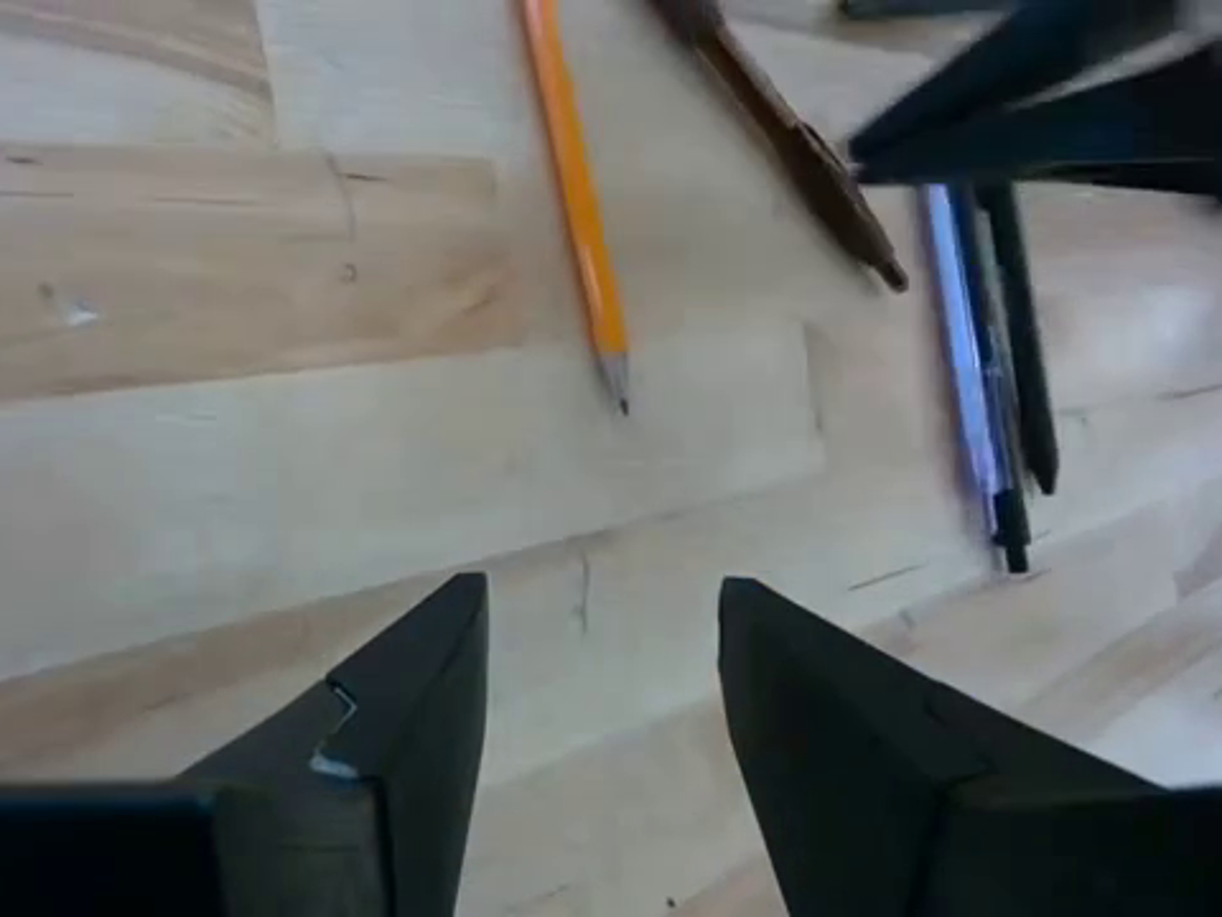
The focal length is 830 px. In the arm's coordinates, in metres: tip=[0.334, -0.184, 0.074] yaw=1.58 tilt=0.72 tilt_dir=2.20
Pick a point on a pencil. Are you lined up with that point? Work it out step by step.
Pencil: at (576, 197)
Going straight down, the gripper lands at: (382, 575)
Gap right in the image ~ 0.051 m
Gap up in the image ~ 0.088 m
Image right, in the arm's axes = (cos(yaw), sin(yaw)) = (cos(1.58), sin(1.58)) = (-0.009, 1.000)
Image up, in the arm's axes = (-sin(yaw), cos(yaw)) = (-1.000, -0.009)
Move = gap right * image right + gap up * image up = 0.051 * (-0.009, 1.000) + 0.088 * (-1.000, -0.009) = (-0.088, 0.050) m
Target = tip + move = (0.334, -0.184) + (-0.088, 0.050) = (0.246, -0.134) m
Length of the move = sqrt((-0.088)**2 + 0.050**2) = 0.101 m
Lined up (within 0.02 m)? 0.101 >= 0.02, so no
